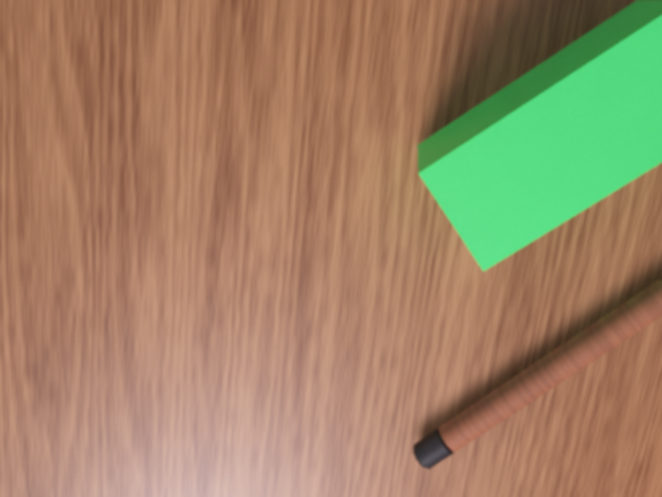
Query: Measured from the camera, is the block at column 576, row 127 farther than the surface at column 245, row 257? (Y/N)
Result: N
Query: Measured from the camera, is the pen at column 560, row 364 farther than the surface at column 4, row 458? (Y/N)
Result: N
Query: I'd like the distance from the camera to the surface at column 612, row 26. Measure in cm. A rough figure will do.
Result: Around 18 centimeters
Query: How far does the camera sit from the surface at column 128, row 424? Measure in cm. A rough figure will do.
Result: Around 24 centimeters
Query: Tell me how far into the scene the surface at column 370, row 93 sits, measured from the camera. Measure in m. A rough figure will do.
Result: Around 0.21 meters
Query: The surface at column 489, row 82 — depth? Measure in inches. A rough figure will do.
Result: Around 8 inches
